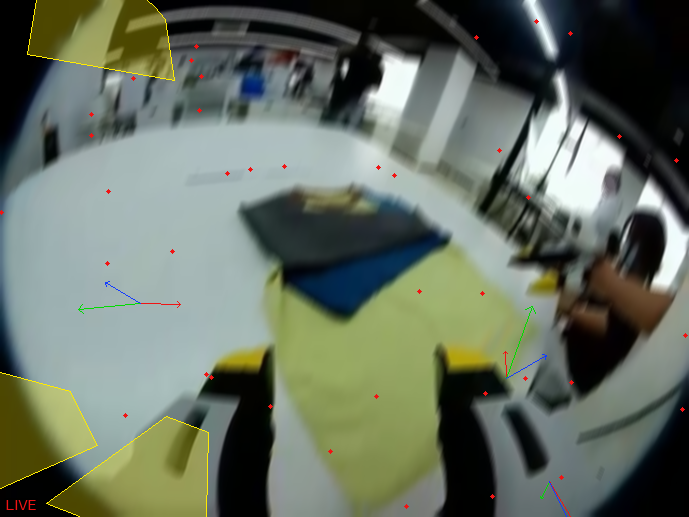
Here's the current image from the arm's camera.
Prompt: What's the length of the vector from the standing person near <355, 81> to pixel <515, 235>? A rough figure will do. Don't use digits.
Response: Two hundred fourteen centimetres

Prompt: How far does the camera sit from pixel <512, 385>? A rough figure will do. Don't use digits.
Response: Twenty centimetres

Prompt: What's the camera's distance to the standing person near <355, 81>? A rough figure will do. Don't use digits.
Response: One hundred eighty-six centimetres

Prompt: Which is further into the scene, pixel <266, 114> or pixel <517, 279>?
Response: Pixel <266, 114>

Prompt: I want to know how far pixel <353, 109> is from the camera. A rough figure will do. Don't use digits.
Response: Two hundred ten centimetres

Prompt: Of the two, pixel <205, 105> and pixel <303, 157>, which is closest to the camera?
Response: Pixel <303, 157>

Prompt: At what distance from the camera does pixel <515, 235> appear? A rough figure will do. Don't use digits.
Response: One hundred sixty-four centimetres

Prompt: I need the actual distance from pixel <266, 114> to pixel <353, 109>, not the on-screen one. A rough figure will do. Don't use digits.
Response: Ninety-one centimetres

